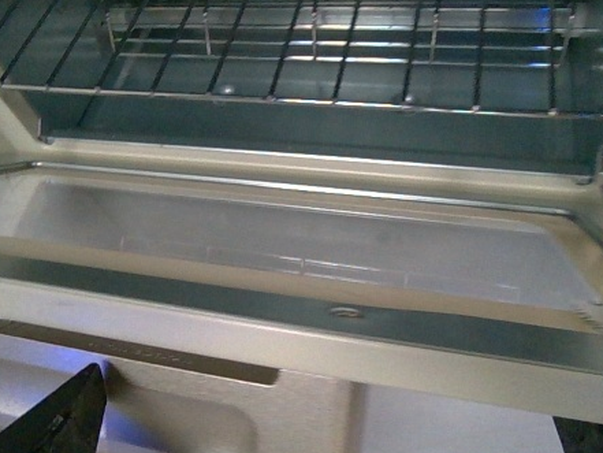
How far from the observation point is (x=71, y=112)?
0.989ft

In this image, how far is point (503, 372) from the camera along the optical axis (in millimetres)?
77

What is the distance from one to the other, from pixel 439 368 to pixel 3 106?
0.812ft

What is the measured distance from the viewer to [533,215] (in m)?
0.217

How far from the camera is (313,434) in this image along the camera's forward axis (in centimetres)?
9.3

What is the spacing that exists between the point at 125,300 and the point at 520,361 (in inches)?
2.40

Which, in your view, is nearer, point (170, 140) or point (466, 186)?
point (466, 186)

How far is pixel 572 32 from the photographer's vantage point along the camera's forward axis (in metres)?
0.276

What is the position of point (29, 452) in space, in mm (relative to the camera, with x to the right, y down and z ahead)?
(-37, 31, 71)

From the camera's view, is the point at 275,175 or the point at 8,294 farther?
the point at 275,175

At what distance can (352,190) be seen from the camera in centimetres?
24.2

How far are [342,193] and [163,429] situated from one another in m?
0.160

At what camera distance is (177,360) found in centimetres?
9.6

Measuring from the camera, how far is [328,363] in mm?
83

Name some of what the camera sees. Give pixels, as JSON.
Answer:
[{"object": "door", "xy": [246, 251]}]

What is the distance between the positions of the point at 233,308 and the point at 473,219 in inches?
5.69

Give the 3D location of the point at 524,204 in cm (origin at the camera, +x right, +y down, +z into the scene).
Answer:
(9.0, -0.9, 22.5)

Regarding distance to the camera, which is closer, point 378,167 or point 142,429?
point 142,429
